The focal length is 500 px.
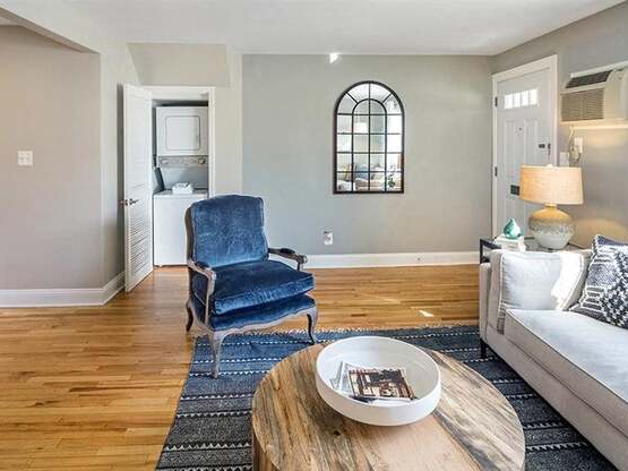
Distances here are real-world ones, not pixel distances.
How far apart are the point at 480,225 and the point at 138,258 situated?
3786 mm

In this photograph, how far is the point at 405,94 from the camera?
5591 mm

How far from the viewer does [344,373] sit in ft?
6.11

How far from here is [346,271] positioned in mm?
5563

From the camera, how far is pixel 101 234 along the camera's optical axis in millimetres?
4283

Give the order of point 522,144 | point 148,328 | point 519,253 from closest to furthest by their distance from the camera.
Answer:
point 519,253
point 148,328
point 522,144

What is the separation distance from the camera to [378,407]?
5.08 ft

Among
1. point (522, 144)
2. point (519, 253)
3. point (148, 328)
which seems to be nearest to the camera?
point (519, 253)

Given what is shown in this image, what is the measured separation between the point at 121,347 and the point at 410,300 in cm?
238

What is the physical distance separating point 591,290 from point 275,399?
181 centimetres

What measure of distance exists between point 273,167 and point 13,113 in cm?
248

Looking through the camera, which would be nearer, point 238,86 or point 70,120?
point 70,120

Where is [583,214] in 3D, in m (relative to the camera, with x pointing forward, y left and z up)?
(4.00, -2.15, 0.17)

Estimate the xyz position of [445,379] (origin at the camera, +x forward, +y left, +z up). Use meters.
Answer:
(1.91, -0.50, -0.55)

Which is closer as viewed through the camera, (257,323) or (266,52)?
(257,323)

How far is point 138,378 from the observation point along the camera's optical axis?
287 centimetres

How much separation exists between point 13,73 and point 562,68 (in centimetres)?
453

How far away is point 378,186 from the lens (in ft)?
18.7

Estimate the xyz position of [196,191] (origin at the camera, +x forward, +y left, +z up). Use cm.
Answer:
(601, 141, 52)

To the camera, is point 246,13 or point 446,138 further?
point 446,138

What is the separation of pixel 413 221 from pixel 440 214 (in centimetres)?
33

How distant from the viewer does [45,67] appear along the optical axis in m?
4.07

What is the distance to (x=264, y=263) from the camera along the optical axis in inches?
140
